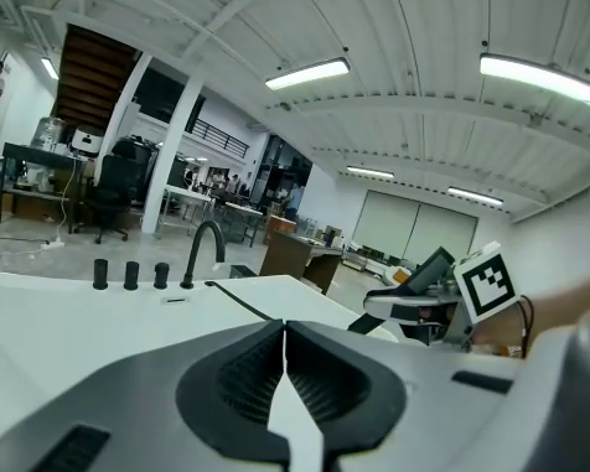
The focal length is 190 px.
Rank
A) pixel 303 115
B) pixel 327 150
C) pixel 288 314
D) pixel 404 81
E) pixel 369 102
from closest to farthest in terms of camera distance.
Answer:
pixel 288 314, pixel 404 81, pixel 369 102, pixel 303 115, pixel 327 150

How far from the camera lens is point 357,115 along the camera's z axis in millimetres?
2836

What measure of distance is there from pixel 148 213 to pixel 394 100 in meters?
3.94

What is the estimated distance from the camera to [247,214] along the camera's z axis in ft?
12.70

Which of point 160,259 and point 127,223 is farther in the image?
point 127,223

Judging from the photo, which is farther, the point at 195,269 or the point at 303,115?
the point at 303,115

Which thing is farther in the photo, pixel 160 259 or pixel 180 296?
pixel 160 259

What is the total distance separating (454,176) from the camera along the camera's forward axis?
10.113 feet

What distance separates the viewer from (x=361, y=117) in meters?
2.83

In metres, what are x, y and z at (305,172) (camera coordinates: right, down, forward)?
(0.300, -1.738, 4.987)

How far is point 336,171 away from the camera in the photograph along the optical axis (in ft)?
16.46

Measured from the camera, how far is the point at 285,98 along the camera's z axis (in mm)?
2928

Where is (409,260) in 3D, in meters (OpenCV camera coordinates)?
(3.271, 0.721, 4.940)

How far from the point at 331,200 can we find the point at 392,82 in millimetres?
3570

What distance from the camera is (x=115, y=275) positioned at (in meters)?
1.27

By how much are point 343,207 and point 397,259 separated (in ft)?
6.97

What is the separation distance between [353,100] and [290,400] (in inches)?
127.88

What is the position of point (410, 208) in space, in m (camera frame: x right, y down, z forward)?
(3.224, -0.734, 4.776)

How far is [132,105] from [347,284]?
5.96 metres

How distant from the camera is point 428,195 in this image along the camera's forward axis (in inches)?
178.29

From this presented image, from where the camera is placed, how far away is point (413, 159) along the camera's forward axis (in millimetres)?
3554

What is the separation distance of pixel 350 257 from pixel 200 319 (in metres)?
5.15

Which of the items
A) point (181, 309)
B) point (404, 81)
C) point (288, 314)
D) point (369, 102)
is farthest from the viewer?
point (369, 102)
